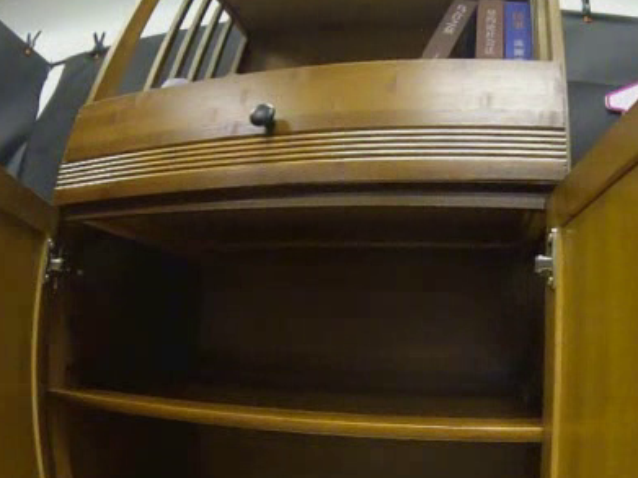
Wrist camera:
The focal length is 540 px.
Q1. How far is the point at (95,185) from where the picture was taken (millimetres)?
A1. 579 mm, roughly.

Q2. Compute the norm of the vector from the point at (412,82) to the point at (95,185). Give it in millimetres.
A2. Somewhere around 375 mm.

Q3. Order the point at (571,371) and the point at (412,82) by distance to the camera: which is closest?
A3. The point at (571,371) is closer to the camera.

